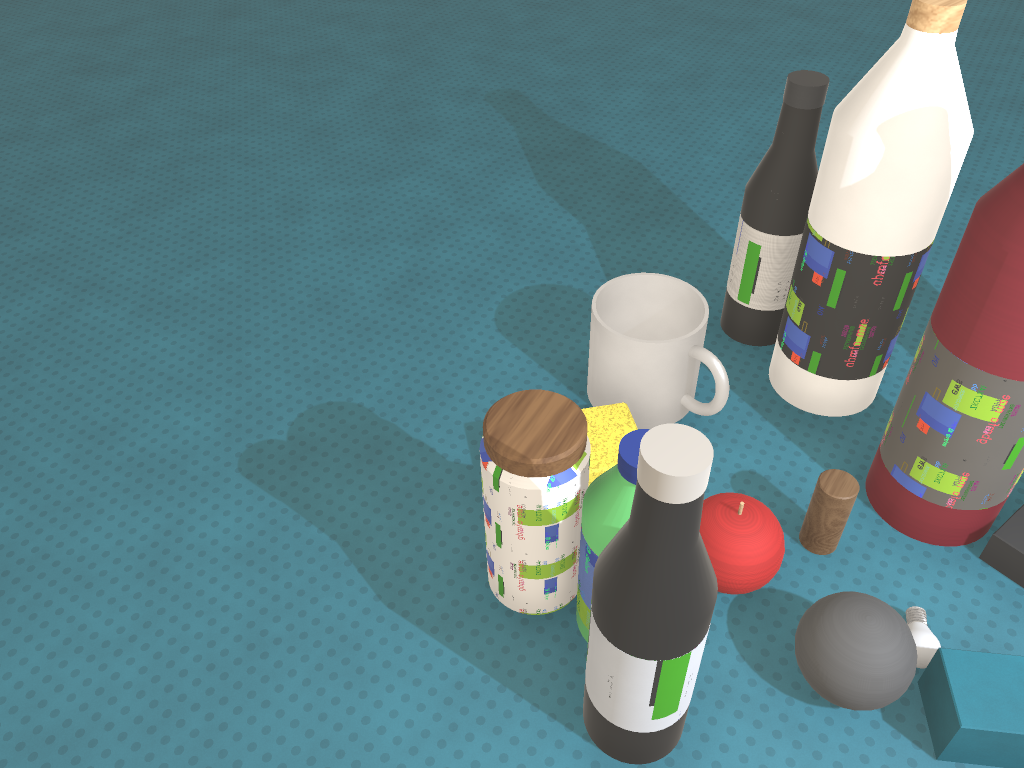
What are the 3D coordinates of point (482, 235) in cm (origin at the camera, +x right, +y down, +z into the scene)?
(-3.1, -15.8, 89.4)

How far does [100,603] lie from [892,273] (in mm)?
589

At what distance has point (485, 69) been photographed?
1.220 meters

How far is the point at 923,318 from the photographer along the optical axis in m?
0.776

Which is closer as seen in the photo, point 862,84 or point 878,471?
point 862,84

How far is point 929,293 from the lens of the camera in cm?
80.3

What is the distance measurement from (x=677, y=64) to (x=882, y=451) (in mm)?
807

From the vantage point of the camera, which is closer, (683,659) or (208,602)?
(683,659)

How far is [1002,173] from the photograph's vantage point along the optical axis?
38.16 inches

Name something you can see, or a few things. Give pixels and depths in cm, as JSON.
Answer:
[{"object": "mug", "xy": [651, 365], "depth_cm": 63.2}, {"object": "jar", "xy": [534, 498], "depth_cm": 46.8}]

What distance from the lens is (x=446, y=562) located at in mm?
586

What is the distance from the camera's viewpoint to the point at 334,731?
498 mm

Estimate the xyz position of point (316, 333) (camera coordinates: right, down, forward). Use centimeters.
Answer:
(-18.0, -4.7, 77.6)

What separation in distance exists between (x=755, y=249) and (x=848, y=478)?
22.1 centimetres

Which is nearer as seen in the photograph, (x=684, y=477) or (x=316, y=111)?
(x=684, y=477)

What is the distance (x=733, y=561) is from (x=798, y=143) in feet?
1.057

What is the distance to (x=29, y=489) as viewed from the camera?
2.109 ft

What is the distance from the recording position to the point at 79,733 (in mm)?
501
